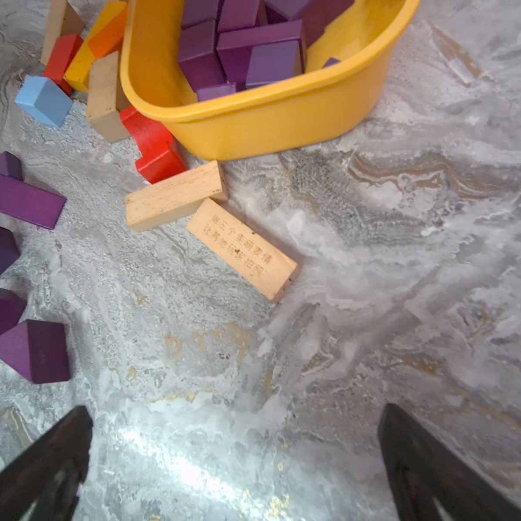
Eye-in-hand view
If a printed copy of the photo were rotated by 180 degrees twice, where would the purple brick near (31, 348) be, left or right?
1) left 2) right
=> 1
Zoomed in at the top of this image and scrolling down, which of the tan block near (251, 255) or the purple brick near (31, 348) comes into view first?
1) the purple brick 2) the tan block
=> 2
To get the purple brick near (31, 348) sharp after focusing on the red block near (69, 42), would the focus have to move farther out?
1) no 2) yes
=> 1
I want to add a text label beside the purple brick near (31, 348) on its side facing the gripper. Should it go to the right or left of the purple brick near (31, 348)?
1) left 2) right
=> 2
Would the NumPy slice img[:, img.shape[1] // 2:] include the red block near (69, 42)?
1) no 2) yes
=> 1
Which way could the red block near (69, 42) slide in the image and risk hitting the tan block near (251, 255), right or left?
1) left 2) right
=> 2
